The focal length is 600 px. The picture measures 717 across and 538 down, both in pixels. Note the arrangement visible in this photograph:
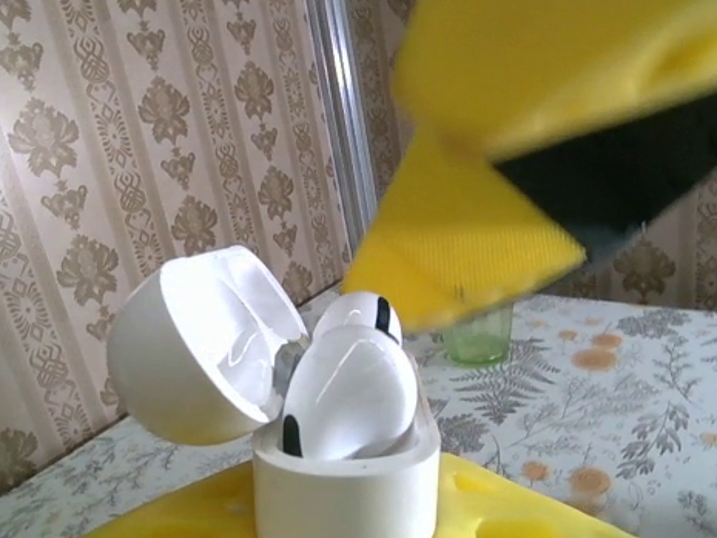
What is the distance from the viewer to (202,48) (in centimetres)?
69.6

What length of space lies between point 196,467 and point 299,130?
1.596 feet

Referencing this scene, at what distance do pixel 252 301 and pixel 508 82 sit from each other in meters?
0.045

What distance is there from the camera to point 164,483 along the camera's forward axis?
1.680ft

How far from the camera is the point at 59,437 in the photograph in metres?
0.586

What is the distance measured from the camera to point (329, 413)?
0.211ft

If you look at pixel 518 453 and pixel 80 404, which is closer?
pixel 518 453

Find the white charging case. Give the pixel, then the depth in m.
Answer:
(344, 518), 0.058 m

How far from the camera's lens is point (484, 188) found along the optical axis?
142 mm

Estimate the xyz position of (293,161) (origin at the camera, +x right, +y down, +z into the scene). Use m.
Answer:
(-0.090, -0.149, 0.832)

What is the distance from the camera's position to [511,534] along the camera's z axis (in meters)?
0.070

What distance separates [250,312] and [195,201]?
2.140ft

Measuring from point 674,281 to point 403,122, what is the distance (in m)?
0.399

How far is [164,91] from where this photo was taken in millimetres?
658

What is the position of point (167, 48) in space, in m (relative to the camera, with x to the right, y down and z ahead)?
(-0.212, -0.244, 0.658)

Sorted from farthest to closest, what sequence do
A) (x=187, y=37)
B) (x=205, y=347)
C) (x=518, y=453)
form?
(x=187, y=37) → (x=518, y=453) → (x=205, y=347)

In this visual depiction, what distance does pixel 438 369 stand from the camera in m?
0.622

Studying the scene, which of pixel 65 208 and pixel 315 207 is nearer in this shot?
pixel 65 208
